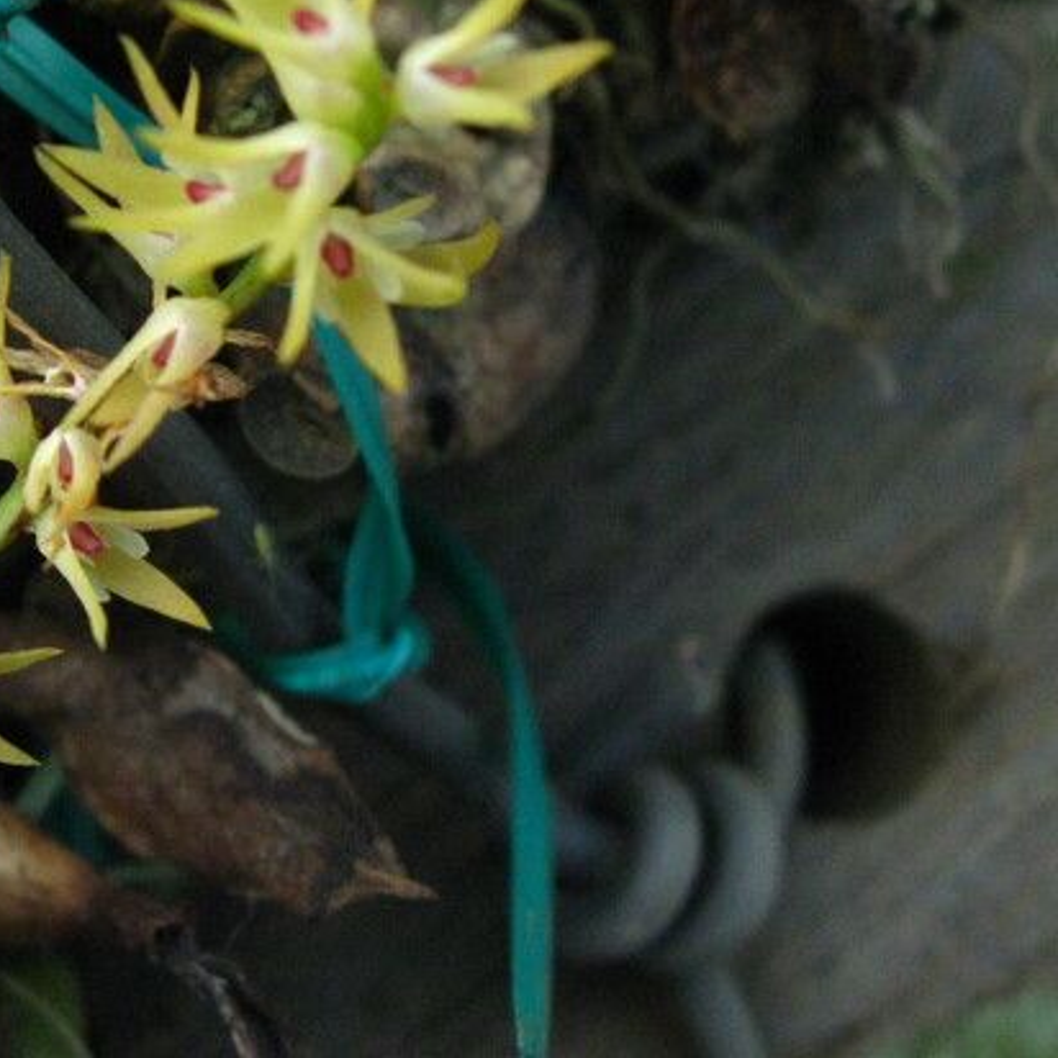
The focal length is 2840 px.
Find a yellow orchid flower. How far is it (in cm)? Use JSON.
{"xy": [209, 196], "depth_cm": 15.6}
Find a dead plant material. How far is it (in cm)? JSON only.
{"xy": [201, 769], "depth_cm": 20.5}
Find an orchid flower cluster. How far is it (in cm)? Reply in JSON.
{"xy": [124, 391], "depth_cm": 16.1}
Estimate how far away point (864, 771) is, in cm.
26.4
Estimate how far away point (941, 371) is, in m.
0.262
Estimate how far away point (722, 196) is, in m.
0.250
